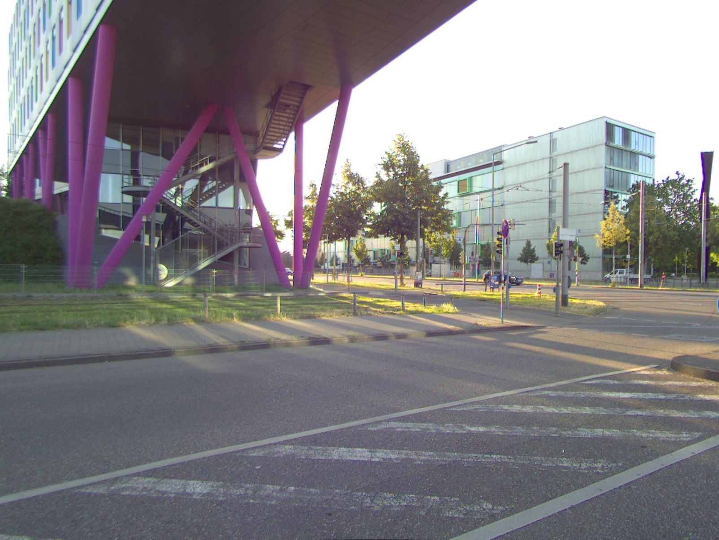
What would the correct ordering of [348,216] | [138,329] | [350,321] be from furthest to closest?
[348,216], [350,321], [138,329]

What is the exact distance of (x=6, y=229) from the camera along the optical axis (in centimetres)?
3025

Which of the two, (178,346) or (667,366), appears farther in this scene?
(178,346)

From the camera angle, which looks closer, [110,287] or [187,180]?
[110,287]

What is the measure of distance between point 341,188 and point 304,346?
42181 mm

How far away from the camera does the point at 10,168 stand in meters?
52.4

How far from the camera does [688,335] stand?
431 inches

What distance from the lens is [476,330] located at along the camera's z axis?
12050mm

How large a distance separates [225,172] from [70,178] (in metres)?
11.5

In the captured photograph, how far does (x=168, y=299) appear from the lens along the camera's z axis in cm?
1994

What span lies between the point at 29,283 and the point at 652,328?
2705 cm

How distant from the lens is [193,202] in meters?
35.4

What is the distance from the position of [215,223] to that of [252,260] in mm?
4090

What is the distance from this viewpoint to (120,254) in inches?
1291

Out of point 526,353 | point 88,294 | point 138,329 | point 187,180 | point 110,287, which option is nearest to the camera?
point 526,353

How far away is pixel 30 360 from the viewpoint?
24.8 feet

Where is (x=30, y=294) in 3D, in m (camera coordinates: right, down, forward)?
(-14.04, 1.04, 19.50)

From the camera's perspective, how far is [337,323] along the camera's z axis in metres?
12.2

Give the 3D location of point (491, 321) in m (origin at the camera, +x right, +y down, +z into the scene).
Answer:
(4.15, 1.53, 13.69)

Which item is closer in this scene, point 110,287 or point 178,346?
point 178,346

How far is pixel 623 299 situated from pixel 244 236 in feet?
90.2

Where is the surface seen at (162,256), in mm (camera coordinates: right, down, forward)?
(-14890, -981, 34120)

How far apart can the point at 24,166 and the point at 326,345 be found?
157ft
